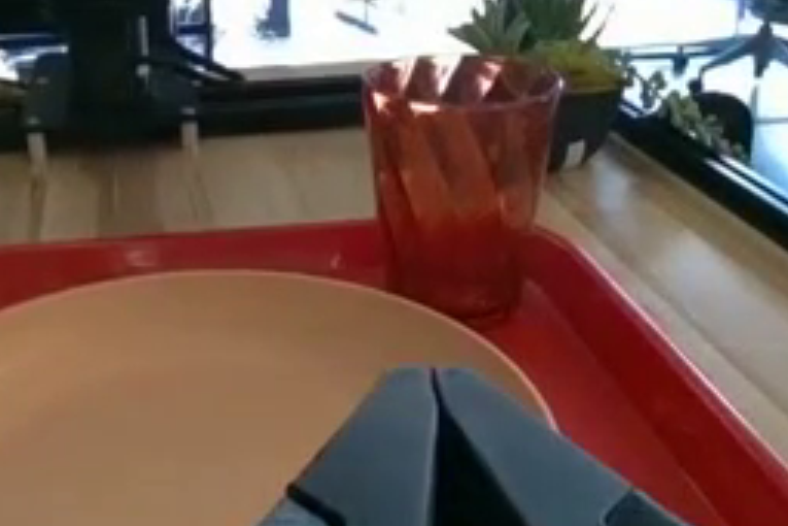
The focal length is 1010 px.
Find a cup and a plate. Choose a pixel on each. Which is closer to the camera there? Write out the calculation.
Cup: at (471, 165), depth ≈ 46.4 cm
Plate: at (32, 481), depth ≈ 36.7 cm
Depths: 36.7 < 46.4
Closer to the camera: plate
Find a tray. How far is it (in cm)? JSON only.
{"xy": [638, 403], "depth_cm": 41.9}
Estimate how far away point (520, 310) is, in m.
0.50
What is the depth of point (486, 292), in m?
0.49
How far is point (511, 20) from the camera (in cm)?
68.2
